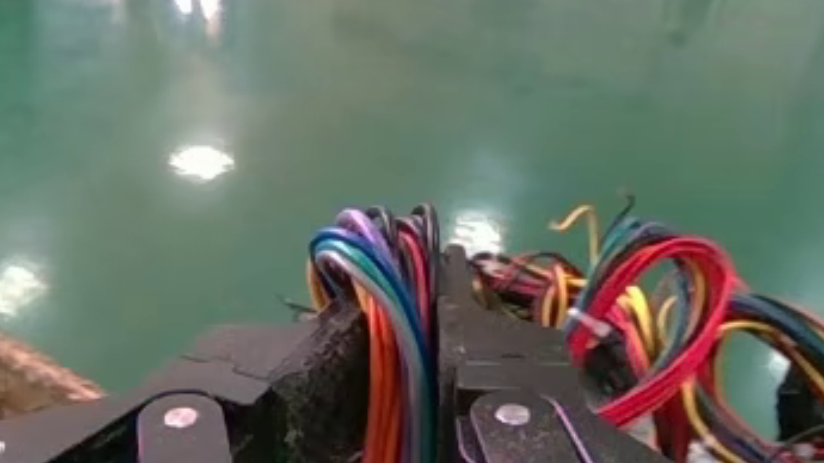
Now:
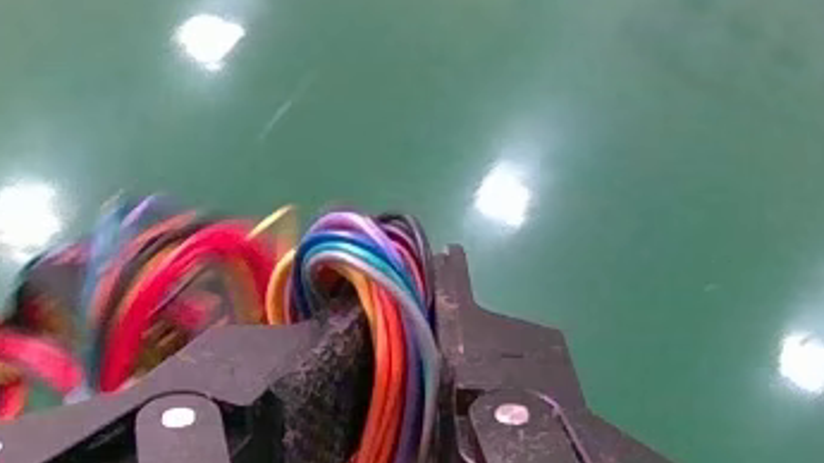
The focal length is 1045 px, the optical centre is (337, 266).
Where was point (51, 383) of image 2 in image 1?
hidden
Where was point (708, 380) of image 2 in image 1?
out of view
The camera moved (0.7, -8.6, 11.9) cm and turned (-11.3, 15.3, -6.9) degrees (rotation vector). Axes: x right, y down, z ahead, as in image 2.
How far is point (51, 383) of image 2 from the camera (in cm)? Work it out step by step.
Same point in image 1: hidden, so can't triangulate
Estimated depth ≈ 31.6 cm
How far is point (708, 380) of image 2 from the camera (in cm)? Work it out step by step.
Same point in image 1: out of view, so can't triangulate
Estimated depth ≈ 191.8 cm
